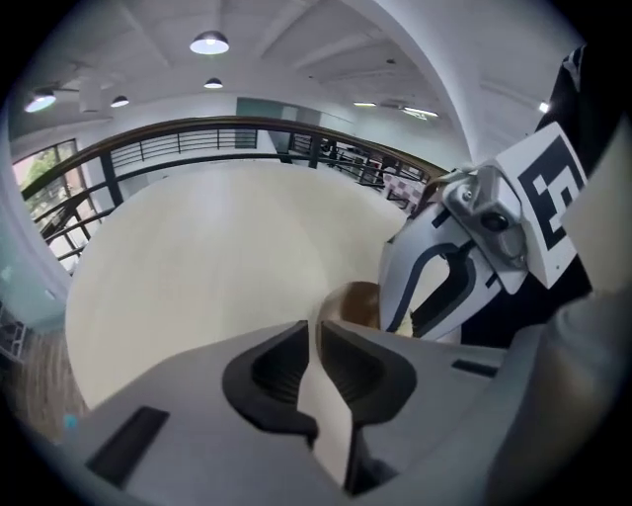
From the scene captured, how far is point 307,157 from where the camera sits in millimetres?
1004

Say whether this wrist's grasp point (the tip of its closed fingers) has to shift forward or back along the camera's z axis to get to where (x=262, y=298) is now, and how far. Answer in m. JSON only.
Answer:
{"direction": "forward", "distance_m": 0.069}

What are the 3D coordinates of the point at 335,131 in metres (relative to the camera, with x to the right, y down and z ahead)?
(0.156, -0.868, 0.931)

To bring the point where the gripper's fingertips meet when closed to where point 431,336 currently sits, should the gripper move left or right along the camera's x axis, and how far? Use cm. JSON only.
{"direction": "right", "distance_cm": 8.5}

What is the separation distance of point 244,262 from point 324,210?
247 mm

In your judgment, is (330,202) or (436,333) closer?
(436,333)

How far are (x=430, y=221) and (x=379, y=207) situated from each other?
0.47 meters

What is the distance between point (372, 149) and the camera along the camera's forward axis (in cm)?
117.7

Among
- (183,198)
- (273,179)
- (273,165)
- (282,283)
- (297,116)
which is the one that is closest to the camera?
(282,283)

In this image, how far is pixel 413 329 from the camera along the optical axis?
101 millimetres

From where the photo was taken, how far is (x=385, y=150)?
125.3 cm

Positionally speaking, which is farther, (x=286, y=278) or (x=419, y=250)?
(x=286, y=278)

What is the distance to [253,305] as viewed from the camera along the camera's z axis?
0.17m

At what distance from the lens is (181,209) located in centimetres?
28.0

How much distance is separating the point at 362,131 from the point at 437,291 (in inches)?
329.88

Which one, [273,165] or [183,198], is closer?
[183,198]

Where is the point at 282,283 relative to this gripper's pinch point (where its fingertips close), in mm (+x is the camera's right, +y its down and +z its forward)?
(-52, -6, 92)

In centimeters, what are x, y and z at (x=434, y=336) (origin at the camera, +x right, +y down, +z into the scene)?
(9.6, 7.0, 9.0)

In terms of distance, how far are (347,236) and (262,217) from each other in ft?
0.62

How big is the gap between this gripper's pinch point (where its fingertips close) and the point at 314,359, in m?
0.08

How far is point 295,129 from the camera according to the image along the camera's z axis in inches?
31.48

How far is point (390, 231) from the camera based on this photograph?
0.38m

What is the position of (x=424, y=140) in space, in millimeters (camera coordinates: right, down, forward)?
(4340, -4274, 4296)

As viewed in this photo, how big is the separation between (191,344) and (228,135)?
6956mm

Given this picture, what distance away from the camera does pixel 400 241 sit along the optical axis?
3.73 inches

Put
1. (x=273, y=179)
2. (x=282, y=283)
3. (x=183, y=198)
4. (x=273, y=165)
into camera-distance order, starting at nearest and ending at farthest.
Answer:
1. (x=282, y=283)
2. (x=183, y=198)
3. (x=273, y=179)
4. (x=273, y=165)

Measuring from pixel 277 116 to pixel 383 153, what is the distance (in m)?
5.97
